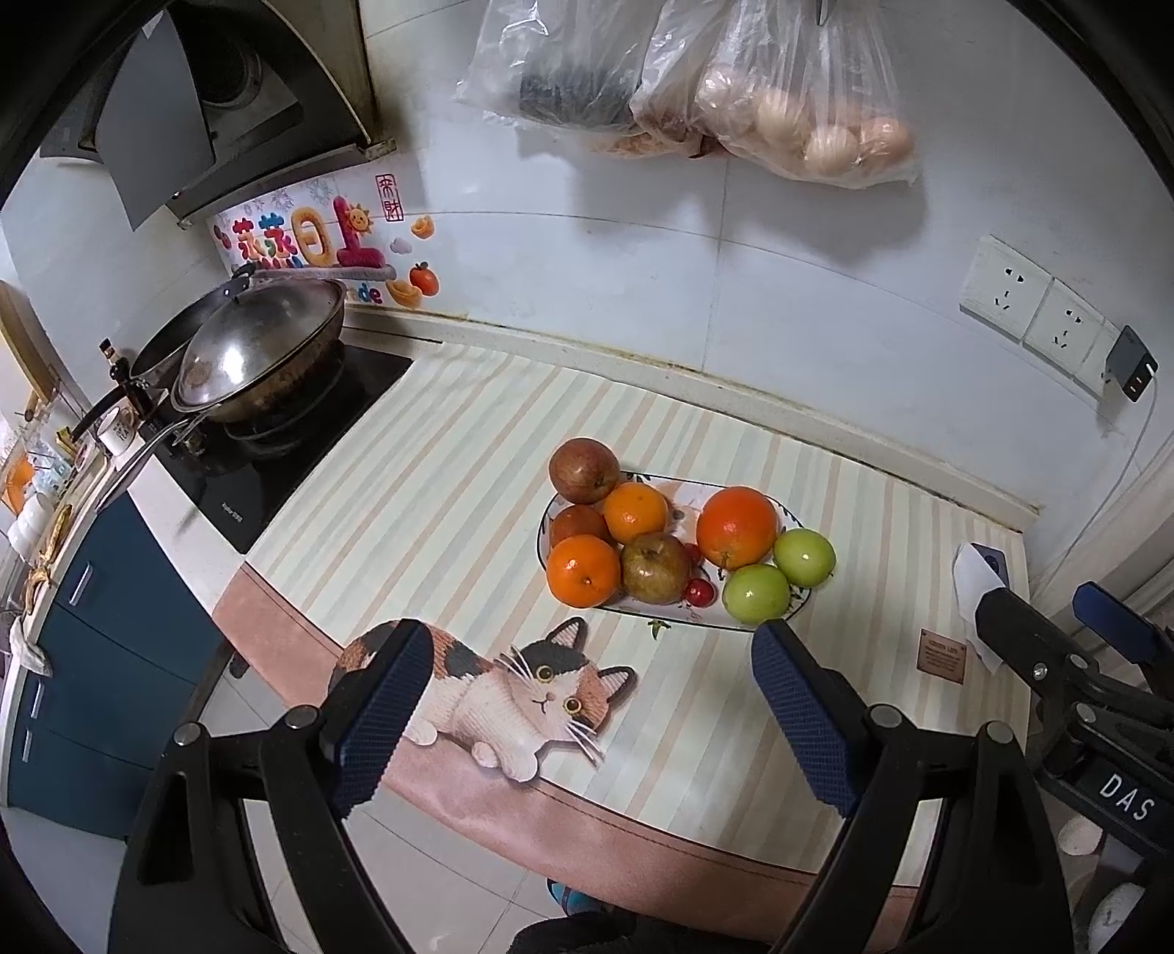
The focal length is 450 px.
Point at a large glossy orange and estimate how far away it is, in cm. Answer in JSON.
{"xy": [739, 521], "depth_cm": 38.0}
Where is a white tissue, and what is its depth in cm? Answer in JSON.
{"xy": [968, 564], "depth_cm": 38.2}
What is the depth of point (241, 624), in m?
0.40
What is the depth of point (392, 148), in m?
0.39
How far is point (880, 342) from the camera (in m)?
0.39
